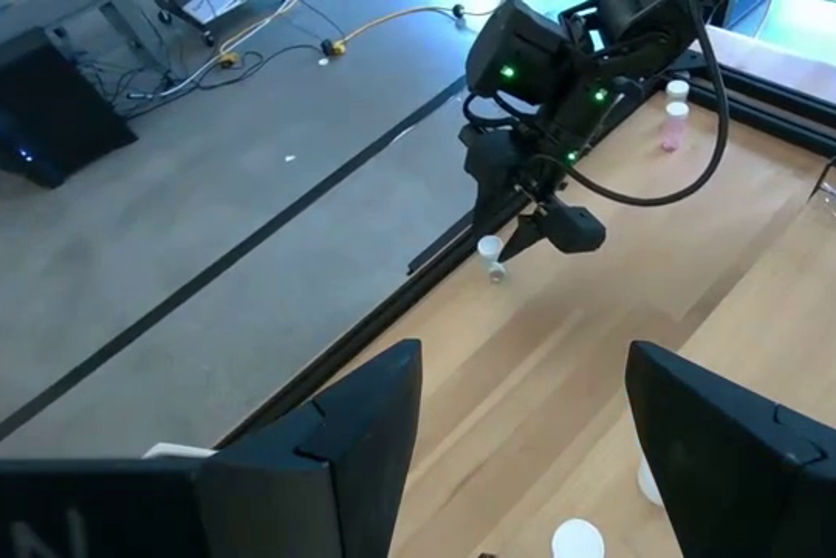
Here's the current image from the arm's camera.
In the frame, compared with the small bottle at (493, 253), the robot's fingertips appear lower.
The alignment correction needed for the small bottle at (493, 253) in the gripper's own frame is 4 mm right and 102 mm down.
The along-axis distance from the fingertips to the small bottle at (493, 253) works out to 435 mm.
